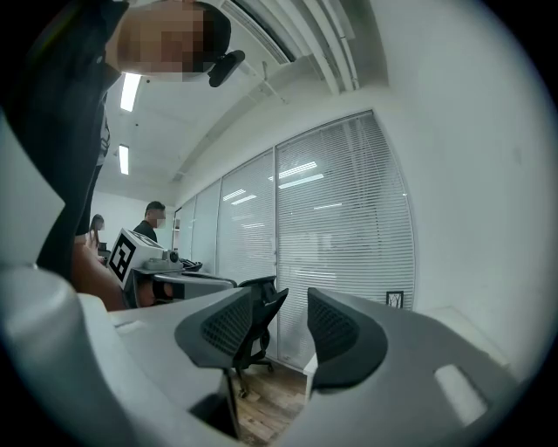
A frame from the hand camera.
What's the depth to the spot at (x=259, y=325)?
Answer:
0.81 meters
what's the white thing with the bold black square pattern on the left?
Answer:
It's a panel with a fiducial-style marker on it.
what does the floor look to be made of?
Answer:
It looks like wood or wood-effect planks.
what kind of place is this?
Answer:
an indoor office or lab
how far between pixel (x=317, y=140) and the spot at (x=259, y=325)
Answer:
1.69 meters
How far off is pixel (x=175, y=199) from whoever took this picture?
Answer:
3.99 meters
